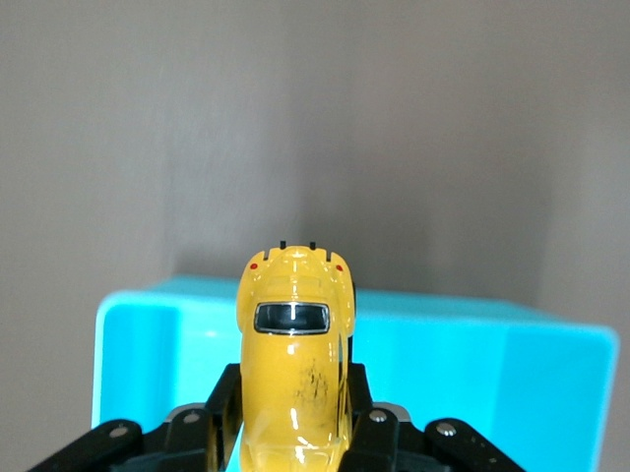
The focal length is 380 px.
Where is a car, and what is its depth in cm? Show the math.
Position in the image: (296, 290)
Edges: (241, 357), (348, 357)
Size in the image = 348 - 241 = 107 px
Physical size ≈ 4.0 cm
Depth = focal length · physical size / size in the image = 380 · 4.0 / 107 = 14.2 cm
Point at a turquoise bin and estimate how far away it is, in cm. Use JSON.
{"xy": [517, 371], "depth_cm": 32.8}
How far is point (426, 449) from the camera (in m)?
0.107
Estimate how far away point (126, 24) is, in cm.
28.1
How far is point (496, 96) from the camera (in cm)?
31.9
